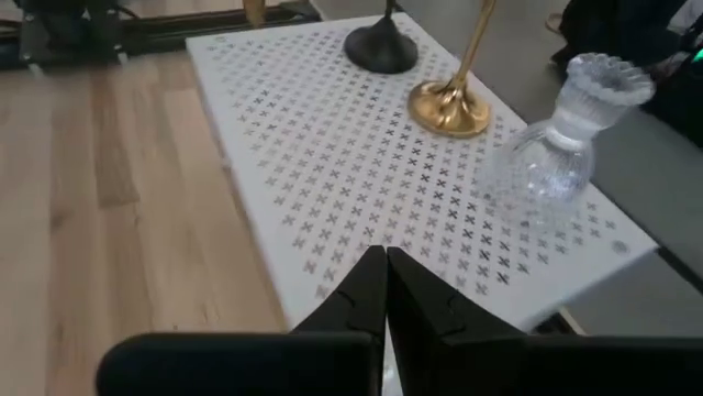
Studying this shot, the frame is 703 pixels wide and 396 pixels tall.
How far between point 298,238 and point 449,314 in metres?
0.14

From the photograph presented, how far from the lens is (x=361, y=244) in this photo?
7.97 inches

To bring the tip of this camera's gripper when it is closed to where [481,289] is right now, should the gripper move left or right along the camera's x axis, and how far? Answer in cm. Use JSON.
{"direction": "right", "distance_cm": 6.0}

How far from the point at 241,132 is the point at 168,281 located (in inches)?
7.00

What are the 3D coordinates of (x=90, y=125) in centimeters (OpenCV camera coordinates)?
(-32.5, -9.3, 44.4)

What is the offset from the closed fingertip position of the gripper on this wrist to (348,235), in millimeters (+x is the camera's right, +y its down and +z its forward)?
(-12, 1, 96)

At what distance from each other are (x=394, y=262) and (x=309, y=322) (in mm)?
33

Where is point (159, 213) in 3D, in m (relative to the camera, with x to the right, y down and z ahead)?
(-0.203, 0.014, 0.378)

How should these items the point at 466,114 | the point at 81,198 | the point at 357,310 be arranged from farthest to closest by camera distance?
the point at 81,198, the point at 466,114, the point at 357,310

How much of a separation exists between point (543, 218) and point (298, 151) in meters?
0.17

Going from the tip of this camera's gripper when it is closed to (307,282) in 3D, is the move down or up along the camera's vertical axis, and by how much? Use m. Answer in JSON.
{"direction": "down", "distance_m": 0.023}

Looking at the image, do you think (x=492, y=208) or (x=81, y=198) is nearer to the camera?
(x=492, y=208)

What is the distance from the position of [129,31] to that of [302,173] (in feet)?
1.65

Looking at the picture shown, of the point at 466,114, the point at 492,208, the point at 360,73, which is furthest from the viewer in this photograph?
the point at 360,73

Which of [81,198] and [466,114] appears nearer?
[466,114]

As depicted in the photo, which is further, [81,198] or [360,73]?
[81,198]

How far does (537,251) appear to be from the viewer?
8.42 inches

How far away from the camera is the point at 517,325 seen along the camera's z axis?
18.5 cm

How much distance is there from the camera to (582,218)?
0.23 meters

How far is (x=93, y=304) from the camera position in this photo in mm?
314

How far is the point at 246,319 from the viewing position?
32.1 centimetres

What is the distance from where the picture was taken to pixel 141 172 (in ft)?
1.34

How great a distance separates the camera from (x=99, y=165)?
408 mm

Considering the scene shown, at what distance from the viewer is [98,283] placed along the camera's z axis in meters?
0.33

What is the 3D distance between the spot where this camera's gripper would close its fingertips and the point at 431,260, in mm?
100

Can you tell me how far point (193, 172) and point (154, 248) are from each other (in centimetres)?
10.3

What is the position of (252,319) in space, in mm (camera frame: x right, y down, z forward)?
(-89, 106, 322)
